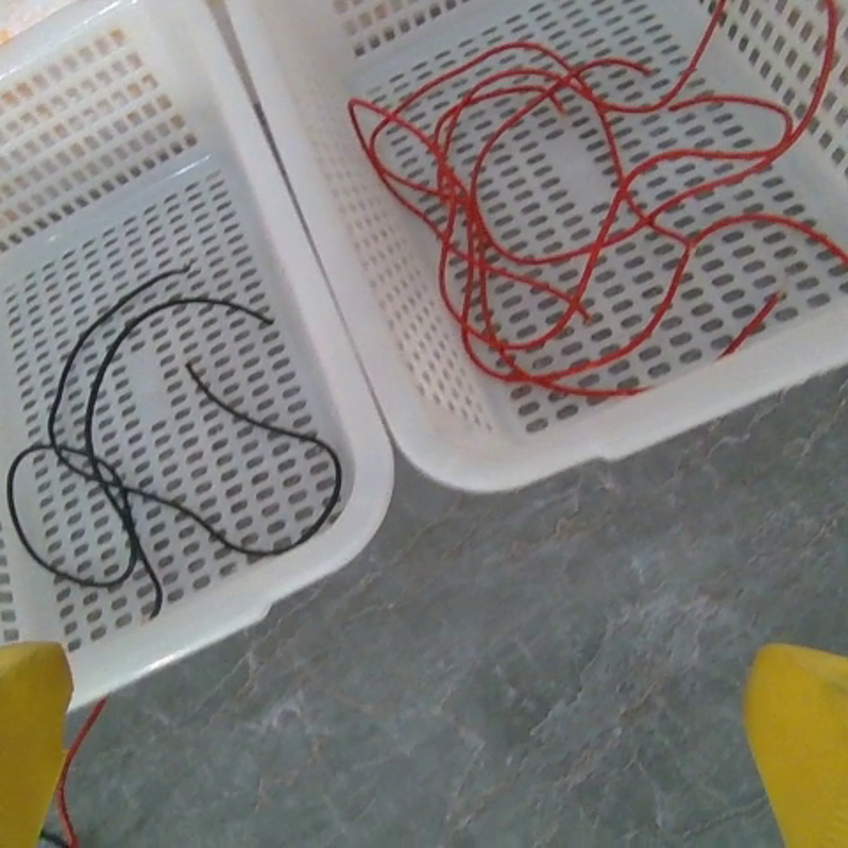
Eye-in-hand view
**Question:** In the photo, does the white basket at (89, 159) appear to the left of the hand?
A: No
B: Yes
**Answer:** B

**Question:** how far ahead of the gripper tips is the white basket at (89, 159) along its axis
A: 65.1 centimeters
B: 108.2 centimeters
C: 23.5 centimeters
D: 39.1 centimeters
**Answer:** D

